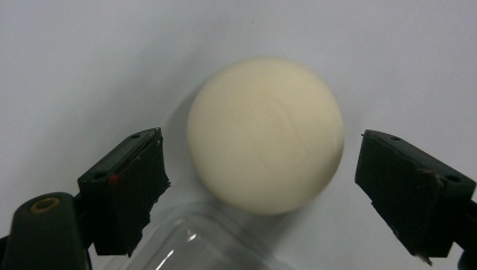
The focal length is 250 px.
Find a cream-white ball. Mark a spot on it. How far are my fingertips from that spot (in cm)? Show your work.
Where the fingertips would meet: pixel (259, 151), depth ≈ 11.4 cm
Cream-white ball: pixel (266, 128), depth ≈ 9.5 cm
Forward = object depth − fingertip depth = 9.5 − 11.4 = -1.9 cm
Right of the fingertips ≈ 0.1 cm
Down from the fingertips ≈ -1.0 cm
Straight-line distance = √(forward² + right² + down²) = √((-1.9)² + 0.1² + (-1.0)²) = 2.1 cm
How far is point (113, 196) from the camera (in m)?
0.06
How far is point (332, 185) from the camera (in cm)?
12.9
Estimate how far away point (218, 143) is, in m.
0.10
